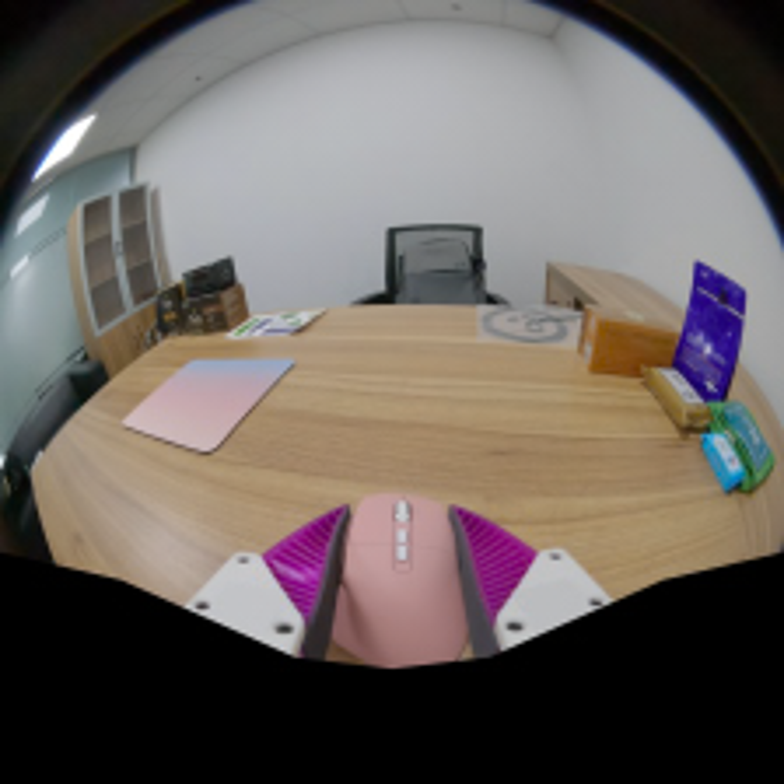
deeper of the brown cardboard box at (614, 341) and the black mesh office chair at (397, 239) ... the black mesh office chair
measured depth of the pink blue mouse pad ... 358 millimeters
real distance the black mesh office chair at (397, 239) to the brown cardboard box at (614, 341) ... 1142 millimeters
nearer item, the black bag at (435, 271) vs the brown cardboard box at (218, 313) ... the brown cardboard box
